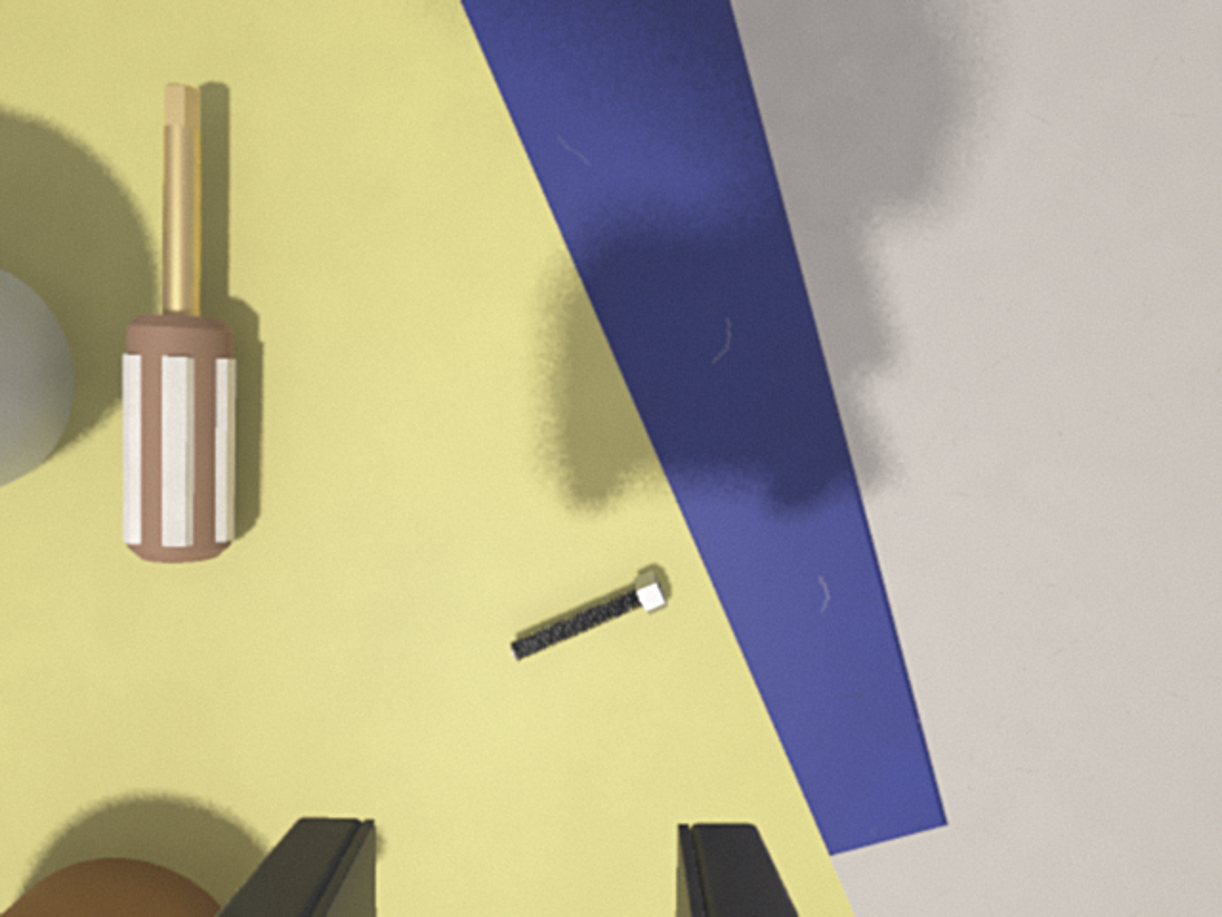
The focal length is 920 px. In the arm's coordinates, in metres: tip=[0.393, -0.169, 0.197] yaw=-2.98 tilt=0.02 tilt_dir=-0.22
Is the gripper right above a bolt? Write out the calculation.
Bolt: at (594, 618)
Where the gripper would land: (577, 617)
Error right in the image: about 0.005 m
Error up in the image: about 0.000 m
Image right, in the arm's axes = (cos(yaw), sin(yaw)) = (cos(-2.98), sin(-2.98)) = (-0.987, -0.161)
Image up, in the arm's axes = (-sin(yaw), cos(yaw)) = (0.161, -0.987)
Move = error right * image right + error up * image up = 0.005 * (-0.987, -0.161) + 0.000 * (0.161, -0.987) = (-0.005, -0.001) m
Target = tip + move = (0.393, -0.169) + (-0.005, -0.001) = (0.388, -0.170) m
Distance to move = sqrt((-0.005)^2 + (-0.001)^2) = 0.005 m
Lined up (within 0.02 m)? 0.005 < 0.02, so yes
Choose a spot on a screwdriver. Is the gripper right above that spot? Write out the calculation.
Screwdriver: at (178, 379)
Where the gripper would land: (577, 617)
Error right in the image: about -0.094 m
Error up in the image: about 0.061 m
Image right, in the arm's axes = (cos(yaw), sin(yaw)) = (cos(-2.98), sin(-2.98)) = (-0.987, -0.161)
Image up, in the arm's axes = (-sin(yaw), cos(yaw)) = (0.161, -0.987)
Move = error right * image right + error up * image up = -0.094 * (-0.987, -0.161) + 0.061 * (0.161, -0.987) = (0.103, -0.045) m
Target = tip + move = (0.393, -0.169) + (0.103, -0.045) = (0.496, -0.214) m
Distance to move = sqrt(0.103^2 + (-0.045)^2) = 0.112 m
Lined up (within 0.02 m)? 0.112 >= 0.02, so no
